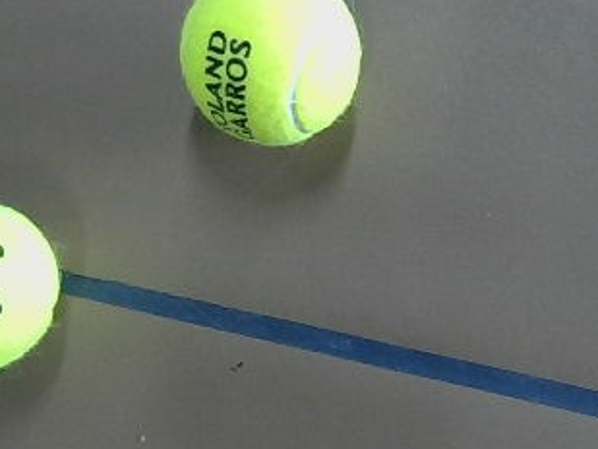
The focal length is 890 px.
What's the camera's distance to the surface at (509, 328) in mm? 347 mm
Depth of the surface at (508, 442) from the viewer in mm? 341 mm
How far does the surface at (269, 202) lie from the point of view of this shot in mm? 372 mm
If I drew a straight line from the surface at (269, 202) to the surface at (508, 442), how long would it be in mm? 136 mm
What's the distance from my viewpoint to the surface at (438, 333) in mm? 352 mm
